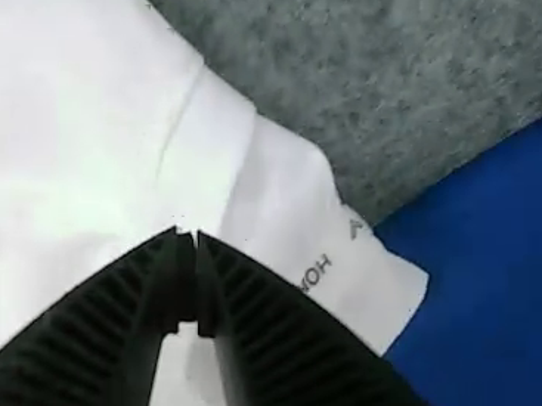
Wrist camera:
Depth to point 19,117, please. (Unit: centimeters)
15.1 centimeters
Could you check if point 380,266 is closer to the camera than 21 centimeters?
Yes
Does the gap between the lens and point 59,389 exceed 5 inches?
No
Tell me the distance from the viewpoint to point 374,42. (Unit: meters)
0.166 meters
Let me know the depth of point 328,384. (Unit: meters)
0.094 meters
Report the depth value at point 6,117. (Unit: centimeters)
15.0 centimeters
